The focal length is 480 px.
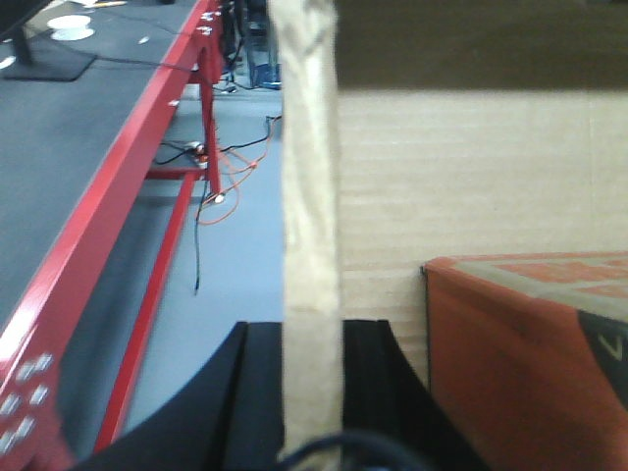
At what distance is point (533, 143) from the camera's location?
10.02 inches

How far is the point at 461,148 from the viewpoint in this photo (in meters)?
0.252

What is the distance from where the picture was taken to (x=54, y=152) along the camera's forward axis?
0.882 m

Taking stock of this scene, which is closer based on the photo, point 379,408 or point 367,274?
point 379,408

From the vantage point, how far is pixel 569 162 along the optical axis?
261 millimetres

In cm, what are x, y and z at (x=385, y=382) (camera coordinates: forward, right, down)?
(8.3, 1.4, 2.9)

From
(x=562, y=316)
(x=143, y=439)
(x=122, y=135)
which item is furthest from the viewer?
(x=122, y=135)

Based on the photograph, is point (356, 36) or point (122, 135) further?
point (122, 135)

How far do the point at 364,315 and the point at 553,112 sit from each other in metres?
0.144

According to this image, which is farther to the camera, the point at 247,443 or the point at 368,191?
the point at 368,191

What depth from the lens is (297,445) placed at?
0.073 m

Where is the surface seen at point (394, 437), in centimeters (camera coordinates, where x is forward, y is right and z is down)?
(7.1, 1.4, 3.3)

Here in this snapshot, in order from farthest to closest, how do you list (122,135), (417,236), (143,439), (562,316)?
(122,135), (417,236), (562,316), (143,439)

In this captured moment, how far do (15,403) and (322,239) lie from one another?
0.607 metres

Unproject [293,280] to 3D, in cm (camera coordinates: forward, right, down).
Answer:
(7.7, -0.1, 1.1)

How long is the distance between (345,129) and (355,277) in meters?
0.079

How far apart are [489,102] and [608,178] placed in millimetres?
85

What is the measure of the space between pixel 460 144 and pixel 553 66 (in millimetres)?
64

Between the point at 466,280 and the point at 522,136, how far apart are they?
0.114 meters

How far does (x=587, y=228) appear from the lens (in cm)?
26.7

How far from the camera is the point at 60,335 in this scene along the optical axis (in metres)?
0.653

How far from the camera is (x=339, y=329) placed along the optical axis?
3.03 inches

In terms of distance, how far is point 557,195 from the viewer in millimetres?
266
